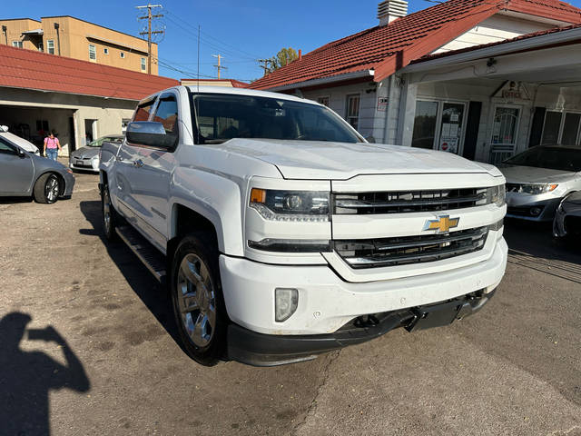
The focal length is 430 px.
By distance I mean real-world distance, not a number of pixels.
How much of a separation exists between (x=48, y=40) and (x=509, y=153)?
130 feet

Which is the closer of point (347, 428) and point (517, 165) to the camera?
point (347, 428)

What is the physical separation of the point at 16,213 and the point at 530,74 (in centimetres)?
1120

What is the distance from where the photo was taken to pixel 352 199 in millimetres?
2285

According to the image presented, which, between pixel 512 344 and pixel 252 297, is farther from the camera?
pixel 512 344

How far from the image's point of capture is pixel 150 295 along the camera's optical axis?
4.21 m

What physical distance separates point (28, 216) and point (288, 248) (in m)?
7.53

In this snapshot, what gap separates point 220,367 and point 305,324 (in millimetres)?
1033

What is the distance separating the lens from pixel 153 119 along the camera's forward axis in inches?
171

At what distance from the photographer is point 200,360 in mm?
2793

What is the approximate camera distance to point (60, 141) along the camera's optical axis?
933 inches

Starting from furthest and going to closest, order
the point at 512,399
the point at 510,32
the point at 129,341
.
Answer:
1. the point at 510,32
2. the point at 129,341
3. the point at 512,399

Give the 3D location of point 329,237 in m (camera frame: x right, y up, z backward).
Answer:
(0.20, -0.10, -2.23)

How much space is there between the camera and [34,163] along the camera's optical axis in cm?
914

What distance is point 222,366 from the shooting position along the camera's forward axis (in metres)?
2.98

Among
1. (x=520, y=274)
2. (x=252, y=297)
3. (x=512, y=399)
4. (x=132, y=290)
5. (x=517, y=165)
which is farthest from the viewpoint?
(x=517, y=165)

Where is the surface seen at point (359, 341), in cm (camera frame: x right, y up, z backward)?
(39, -69, -239)

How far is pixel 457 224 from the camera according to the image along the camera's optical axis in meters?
2.62

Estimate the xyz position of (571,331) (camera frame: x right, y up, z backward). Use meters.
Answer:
(2.40, -0.97, -3.67)

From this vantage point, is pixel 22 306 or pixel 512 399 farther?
pixel 22 306

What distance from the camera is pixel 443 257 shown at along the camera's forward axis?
2.68 metres

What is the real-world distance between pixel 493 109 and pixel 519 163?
3057mm

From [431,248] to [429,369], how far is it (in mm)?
957
